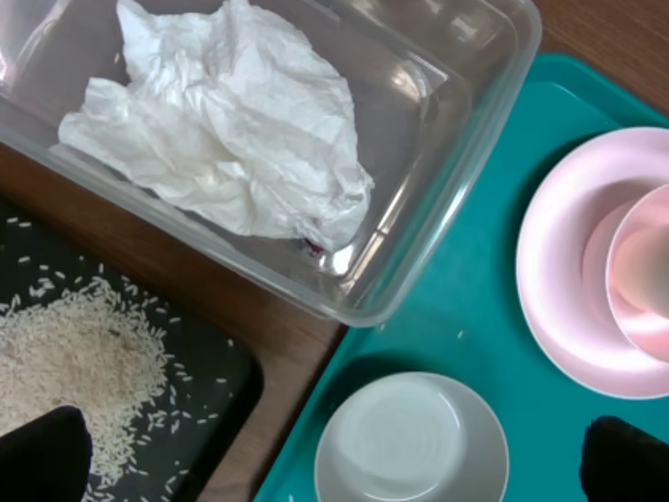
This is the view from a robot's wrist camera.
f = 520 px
farther from lens, the surface at (447, 474) or the surface at (232, 167): The surface at (447, 474)
the surface at (587, 367) camera range: 0.36 m
distance from camera to the surface at (644, 423): 0.38 m
camera range to the surface at (108, 158): 0.29 m
extra depth of the surface at (587, 390) over the surface at (177, 89): 0.07 m
3D dist the surface at (108, 158) to the surface at (177, 89): 0.06 m
the surface at (232, 167) to the surface at (587, 367) straight line: 0.28 m
